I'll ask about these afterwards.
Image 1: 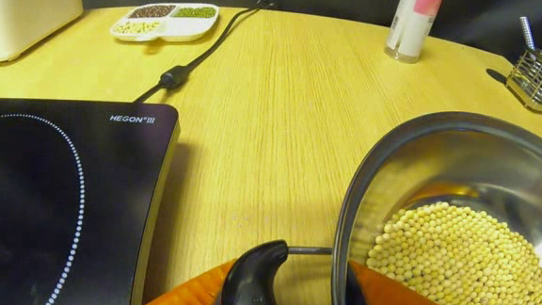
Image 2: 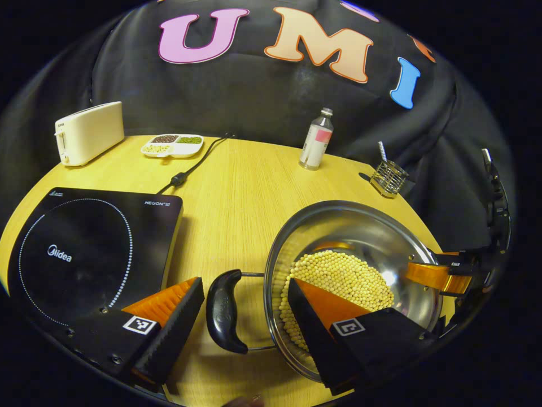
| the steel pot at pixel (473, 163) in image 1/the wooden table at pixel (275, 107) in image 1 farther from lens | the wooden table |
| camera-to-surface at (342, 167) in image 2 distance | 55.3 centimeters |
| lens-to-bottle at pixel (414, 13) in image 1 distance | 34.8 centimeters |
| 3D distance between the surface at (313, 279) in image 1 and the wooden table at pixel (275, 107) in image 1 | 18.6 centimeters |
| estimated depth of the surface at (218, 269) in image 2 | 19.2 centimeters |
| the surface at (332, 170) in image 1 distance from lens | 23.8 centimeters |
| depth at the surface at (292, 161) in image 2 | 49.3 centimeters |
